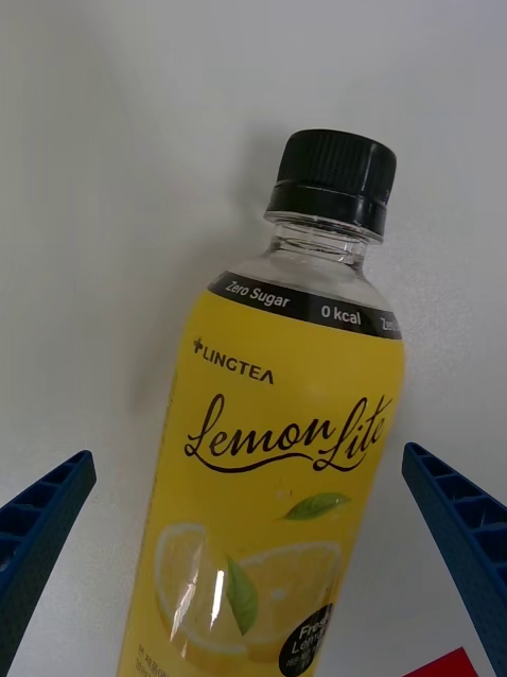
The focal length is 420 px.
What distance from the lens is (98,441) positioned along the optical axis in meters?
0.15

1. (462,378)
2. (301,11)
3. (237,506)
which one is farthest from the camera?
(462,378)

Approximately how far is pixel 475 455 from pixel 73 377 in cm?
15.5

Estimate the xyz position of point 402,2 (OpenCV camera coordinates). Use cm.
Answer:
(4.8, -10.8, 13.4)

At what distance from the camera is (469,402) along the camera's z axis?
15.7cm

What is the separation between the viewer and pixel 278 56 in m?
0.14

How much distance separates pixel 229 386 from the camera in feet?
0.31

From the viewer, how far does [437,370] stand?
15.4cm

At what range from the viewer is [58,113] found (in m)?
0.14

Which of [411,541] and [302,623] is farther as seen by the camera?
[411,541]

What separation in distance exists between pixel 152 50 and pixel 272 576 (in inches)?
6.24

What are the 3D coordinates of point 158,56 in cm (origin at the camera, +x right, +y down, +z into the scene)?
(-3.1, -9.1, 13.4)

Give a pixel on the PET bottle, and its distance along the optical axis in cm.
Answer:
(277, 445), 9.3 cm

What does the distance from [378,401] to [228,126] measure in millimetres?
102

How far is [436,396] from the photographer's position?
0.16 meters

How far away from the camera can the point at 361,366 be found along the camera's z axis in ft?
0.31

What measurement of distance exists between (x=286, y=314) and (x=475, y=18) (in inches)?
4.94

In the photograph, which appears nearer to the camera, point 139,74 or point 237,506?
point 237,506
